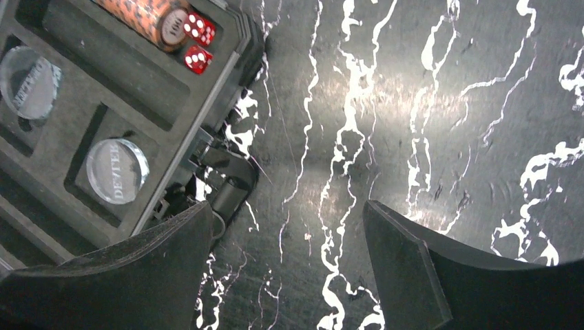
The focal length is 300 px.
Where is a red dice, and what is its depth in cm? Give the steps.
Location: (200, 27)
Opposite edges: (193, 38), (205, 19)
Apparent span = √((205 - 193)² + (38 - 19)²) = 22 px
Real span ≈ 1.6 cm
Distance from the camera = focal length × real span / apparent span = 300 × 1.6 / 22 = 21.8 cm
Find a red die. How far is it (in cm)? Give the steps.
Location: (197, 56)
Opposite edges: (186, 52), (207, 66)
Apparent span = √((207 - 186)² + (66 - 52)²) = 25 px
Real span ≈ 2.0 cm
Distance from the camera = focal length × real span / apparent span = 300 × 2.0 / 25 = 24.0 cm
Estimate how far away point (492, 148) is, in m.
0.24
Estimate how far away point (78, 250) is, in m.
0.28
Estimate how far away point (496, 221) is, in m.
0.24
